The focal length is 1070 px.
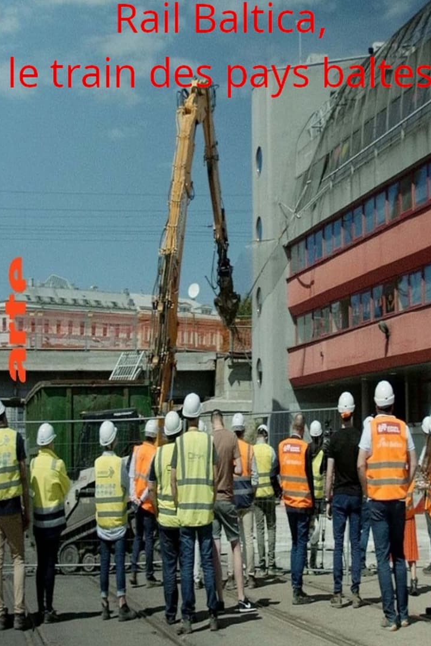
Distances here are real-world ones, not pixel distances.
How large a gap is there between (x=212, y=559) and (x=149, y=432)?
16.2ft

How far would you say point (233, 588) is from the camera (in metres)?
13.9

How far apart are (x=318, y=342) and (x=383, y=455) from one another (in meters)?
32.6

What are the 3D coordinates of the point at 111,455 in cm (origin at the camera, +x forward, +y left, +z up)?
(1208, 118, -150)

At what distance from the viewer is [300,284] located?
147 feet

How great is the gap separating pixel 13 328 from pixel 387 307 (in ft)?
159

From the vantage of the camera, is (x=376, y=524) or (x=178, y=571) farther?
(x=178, y=571)

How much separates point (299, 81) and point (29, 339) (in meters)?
38.1

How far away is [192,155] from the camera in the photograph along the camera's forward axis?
37.2 metres

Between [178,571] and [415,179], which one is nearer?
[178,571]

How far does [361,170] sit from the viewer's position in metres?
37.4

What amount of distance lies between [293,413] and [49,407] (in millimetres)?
18637

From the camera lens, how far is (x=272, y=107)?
157 ft

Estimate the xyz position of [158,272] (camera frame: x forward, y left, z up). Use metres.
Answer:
(35.75, 1.90, 1.68)

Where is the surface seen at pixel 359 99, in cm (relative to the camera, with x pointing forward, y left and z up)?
(4073, -552, 854)

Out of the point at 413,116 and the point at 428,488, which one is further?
the point at 413,116

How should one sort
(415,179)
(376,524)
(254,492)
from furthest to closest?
1. (415,179)
2. (254,492)
3. (376,524)

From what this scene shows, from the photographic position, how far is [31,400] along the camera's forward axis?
3850 centimetres

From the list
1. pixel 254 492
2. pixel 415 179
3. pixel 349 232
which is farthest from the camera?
pixel 349 232

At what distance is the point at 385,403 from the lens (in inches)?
414

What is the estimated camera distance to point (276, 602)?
1258 cm

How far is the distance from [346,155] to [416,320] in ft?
32.9

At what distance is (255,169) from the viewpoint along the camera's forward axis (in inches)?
1970
